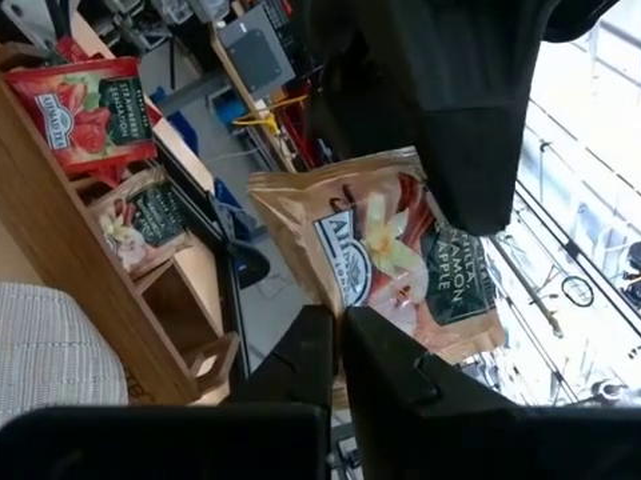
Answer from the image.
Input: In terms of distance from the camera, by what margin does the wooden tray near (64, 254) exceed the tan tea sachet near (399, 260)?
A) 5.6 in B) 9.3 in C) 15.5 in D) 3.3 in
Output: A) 5.6 in
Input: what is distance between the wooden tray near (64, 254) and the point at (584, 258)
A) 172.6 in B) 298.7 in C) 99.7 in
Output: A) 172.6 in
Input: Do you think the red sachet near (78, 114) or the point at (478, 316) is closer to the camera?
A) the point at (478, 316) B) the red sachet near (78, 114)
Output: A) the point at (478, 316)
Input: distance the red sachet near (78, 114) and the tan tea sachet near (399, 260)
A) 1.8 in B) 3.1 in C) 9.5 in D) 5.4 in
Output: C) 9.5 in
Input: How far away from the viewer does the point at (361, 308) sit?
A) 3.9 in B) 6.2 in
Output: A) 3.9 in
